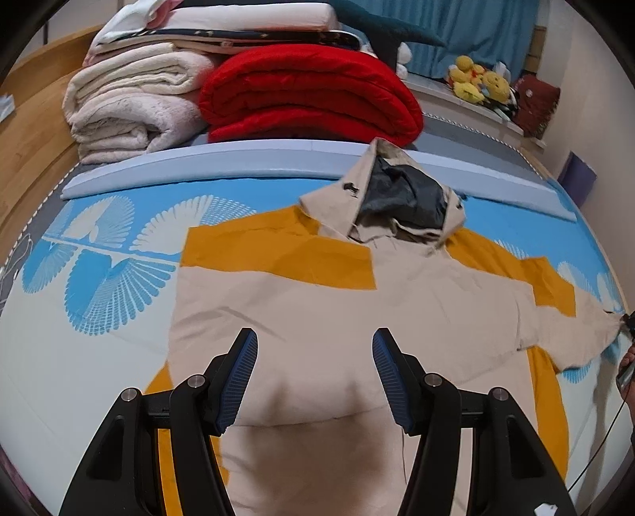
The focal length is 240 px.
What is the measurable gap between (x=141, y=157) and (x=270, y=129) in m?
0.35

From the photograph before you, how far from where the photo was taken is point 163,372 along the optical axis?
0.714ft

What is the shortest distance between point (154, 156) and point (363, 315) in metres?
0.59

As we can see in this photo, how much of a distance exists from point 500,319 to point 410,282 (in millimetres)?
166

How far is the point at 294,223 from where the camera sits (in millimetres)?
369

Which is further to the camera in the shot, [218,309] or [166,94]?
[166,94]

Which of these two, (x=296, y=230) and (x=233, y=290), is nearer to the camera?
(x=233, y=290)

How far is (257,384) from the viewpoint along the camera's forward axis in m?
0.23

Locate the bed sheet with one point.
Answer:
(99, 254)

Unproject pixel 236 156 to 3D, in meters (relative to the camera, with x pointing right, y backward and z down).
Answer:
(-0.171, -0.465, -0.242)

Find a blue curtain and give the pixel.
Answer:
[456, 31]

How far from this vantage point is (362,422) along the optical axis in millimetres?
213

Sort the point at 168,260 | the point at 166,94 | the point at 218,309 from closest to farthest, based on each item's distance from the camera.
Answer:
the point at 218,309 < the point at 168,260 < the point at 166,94

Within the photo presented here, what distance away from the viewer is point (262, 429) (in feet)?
0.67

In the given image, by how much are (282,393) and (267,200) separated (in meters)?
0.32

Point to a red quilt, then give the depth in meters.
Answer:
(310,99), 0.464 meters

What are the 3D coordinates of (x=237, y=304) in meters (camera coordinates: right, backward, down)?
(-0.089, -0.266, 0.040)

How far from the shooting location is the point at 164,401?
64mm

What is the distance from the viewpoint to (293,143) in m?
0.51

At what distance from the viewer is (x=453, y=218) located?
324 mm
